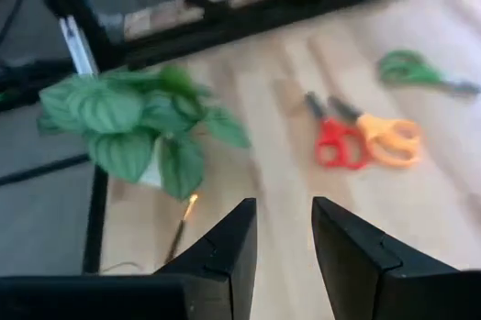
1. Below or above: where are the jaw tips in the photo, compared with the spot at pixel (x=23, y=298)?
above
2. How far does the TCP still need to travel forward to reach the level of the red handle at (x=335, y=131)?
24.0 cm
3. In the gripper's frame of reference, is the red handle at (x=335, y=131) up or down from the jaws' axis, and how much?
down 3.1 cm
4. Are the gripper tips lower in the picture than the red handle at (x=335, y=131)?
yes
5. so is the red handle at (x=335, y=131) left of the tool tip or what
no
